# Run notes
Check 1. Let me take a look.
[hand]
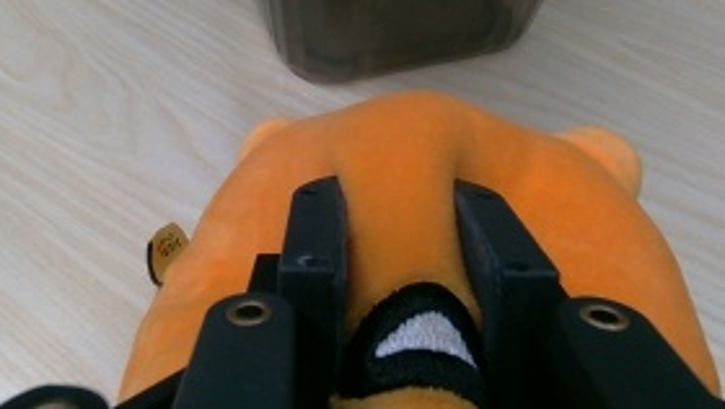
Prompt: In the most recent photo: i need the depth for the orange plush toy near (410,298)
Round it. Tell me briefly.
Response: About 0.08 m.

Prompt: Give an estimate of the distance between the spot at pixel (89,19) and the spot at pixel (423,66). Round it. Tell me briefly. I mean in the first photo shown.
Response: roughly 0.17 m

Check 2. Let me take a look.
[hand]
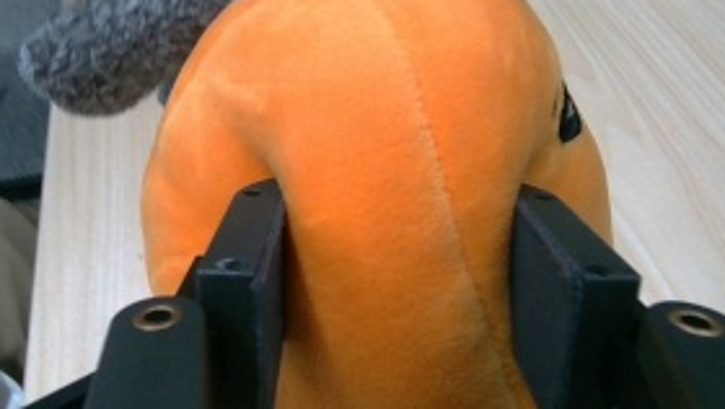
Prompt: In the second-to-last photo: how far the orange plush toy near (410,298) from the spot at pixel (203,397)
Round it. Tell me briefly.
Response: It's about 0.03 m.

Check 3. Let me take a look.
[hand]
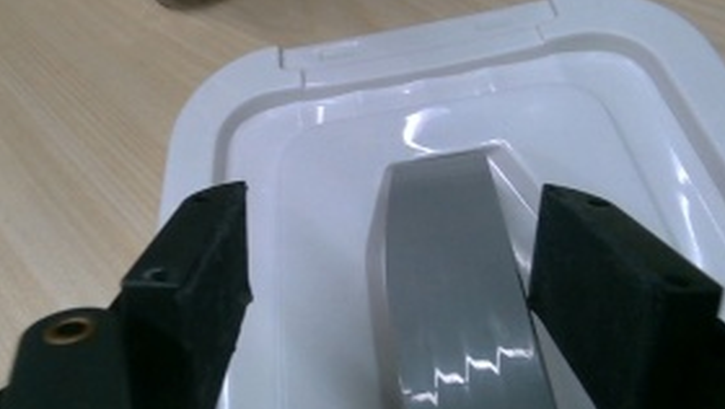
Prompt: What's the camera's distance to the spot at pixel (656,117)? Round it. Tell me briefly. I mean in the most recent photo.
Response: Approximately 0.17 m.

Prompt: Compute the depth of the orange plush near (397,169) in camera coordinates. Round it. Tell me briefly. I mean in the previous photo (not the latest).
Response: It's 0.08 m away.

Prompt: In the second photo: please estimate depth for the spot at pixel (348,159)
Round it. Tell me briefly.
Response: Approximately 0.08 m.

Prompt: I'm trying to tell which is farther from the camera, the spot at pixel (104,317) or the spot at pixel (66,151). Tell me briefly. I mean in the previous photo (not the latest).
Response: Looks like the spot at pixel (66,151).

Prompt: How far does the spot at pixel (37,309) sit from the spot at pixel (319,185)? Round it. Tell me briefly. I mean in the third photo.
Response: It's about 0.09 m.

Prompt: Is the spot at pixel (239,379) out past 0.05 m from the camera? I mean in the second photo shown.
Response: yes

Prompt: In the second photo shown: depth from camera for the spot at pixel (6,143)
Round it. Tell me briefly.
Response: The camera is 1.11 m from the spot at pixel (6,143).

